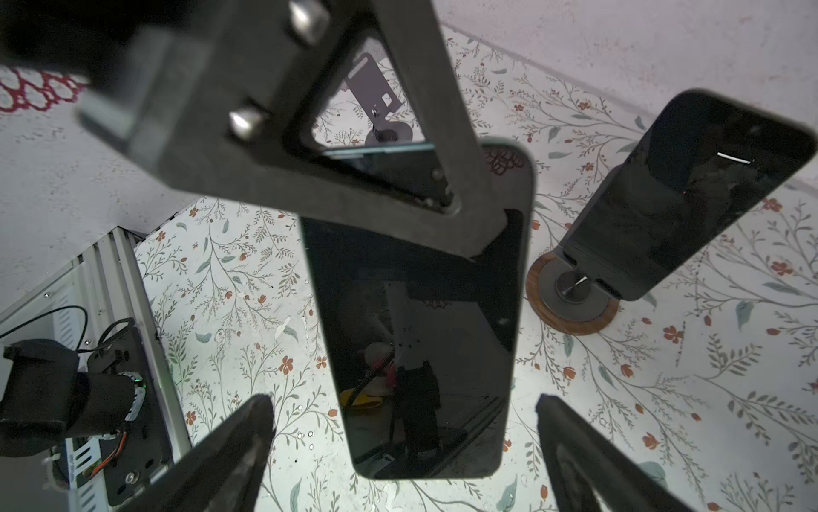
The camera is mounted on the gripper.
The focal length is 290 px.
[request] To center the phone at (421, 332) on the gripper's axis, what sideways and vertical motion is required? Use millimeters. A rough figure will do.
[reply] 7 to the right; 16 up
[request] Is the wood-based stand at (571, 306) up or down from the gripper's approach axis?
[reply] down
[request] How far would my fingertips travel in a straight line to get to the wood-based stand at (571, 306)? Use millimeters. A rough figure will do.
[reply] 279
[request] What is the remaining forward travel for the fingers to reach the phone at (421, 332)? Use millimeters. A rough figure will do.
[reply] 18
